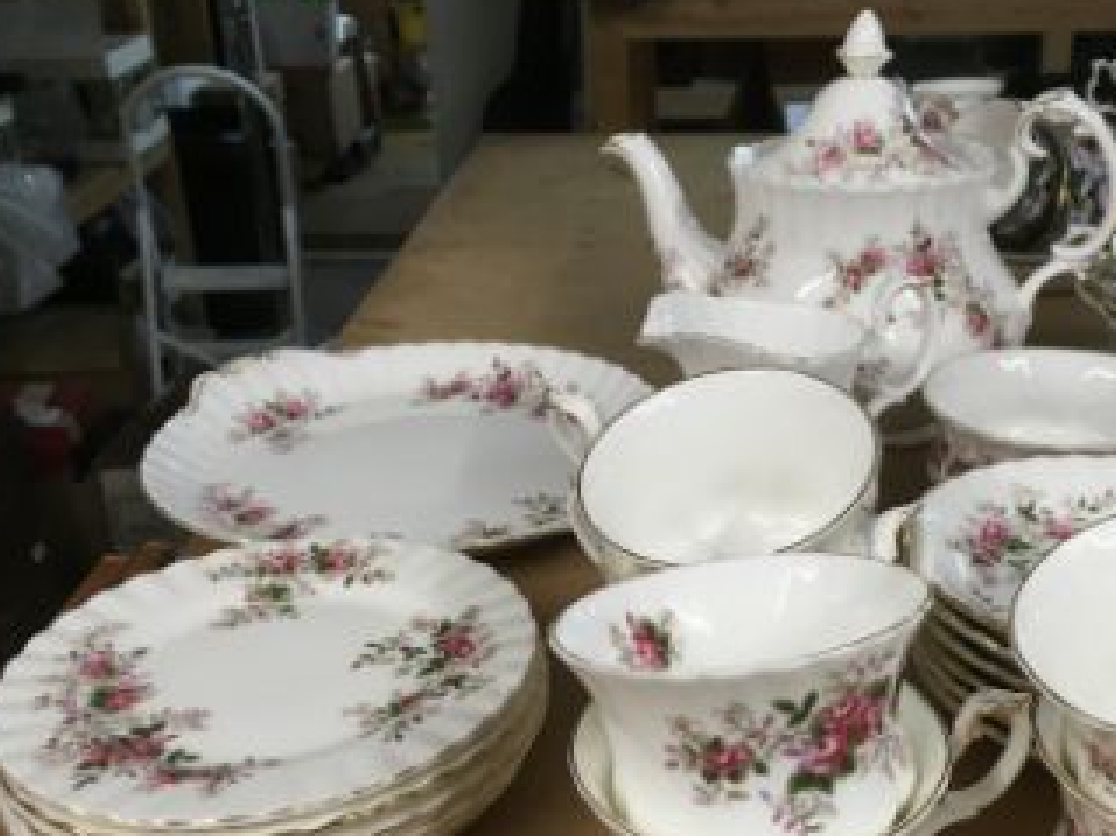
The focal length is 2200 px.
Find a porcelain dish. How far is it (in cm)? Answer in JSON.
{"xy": [379, 445], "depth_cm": 89.4}
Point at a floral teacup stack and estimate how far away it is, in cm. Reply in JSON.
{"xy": [767, 771], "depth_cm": 58.3}
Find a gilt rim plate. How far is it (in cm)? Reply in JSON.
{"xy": [260, 687], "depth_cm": 71.0}
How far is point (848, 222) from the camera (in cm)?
82.7
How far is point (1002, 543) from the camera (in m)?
0.735
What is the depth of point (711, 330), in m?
0.784
